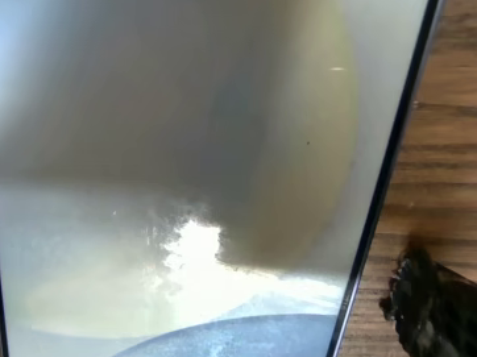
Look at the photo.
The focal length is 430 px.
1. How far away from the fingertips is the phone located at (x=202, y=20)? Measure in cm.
The phone located at (x=202, y=20) is located 5.6 cm from the end effector's fingertips.
